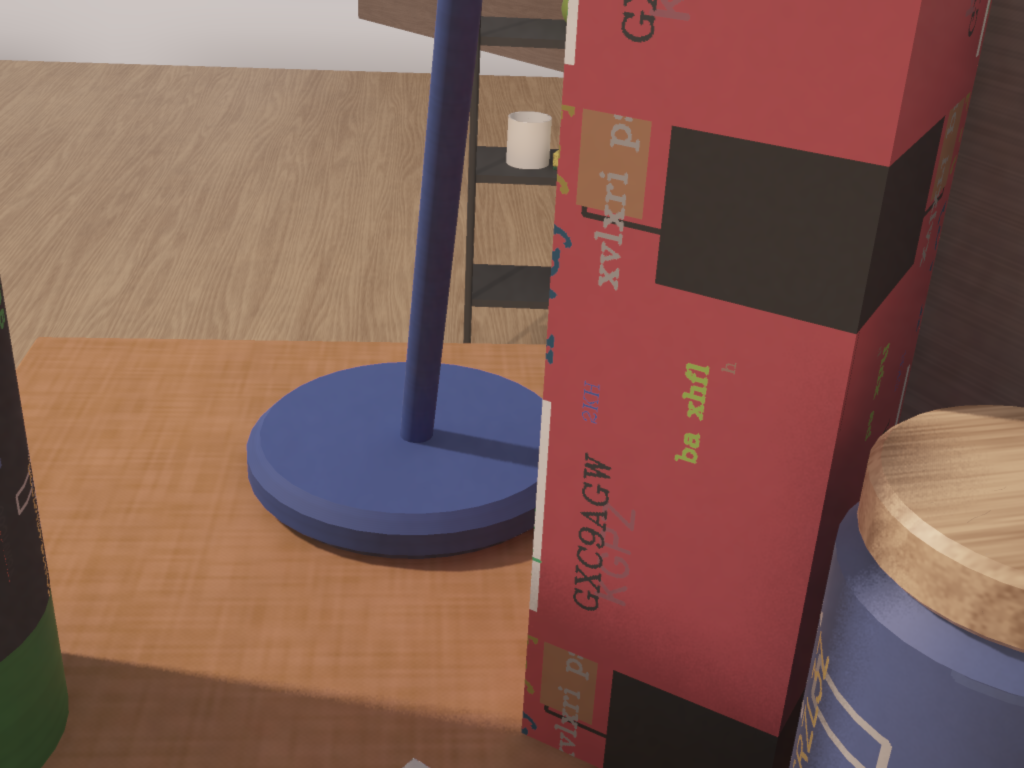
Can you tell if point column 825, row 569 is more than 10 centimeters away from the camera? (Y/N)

Y

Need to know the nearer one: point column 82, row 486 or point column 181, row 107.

point column 82, row 486

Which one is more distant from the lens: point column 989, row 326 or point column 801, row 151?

point column 989, row 326

